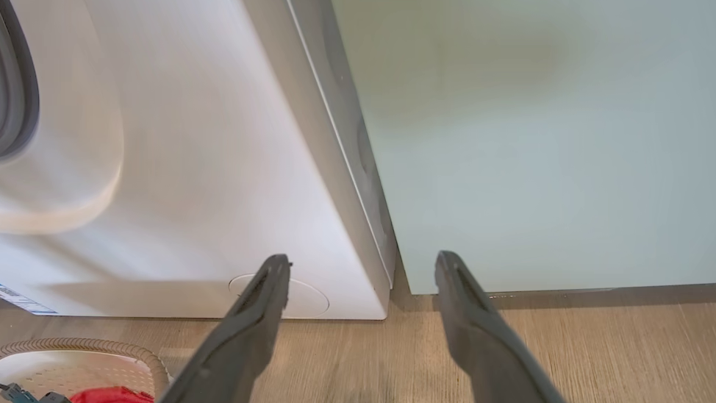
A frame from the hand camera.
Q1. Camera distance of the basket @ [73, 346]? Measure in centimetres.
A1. 35.9 cm

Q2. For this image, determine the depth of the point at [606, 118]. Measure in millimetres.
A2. 192 mm

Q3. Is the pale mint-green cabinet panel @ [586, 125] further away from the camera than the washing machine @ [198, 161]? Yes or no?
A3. no

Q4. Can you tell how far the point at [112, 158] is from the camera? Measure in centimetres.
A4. 26.9 cm

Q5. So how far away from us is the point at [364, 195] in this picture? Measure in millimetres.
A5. 308 mm

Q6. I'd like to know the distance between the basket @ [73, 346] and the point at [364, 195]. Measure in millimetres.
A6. 340 mm

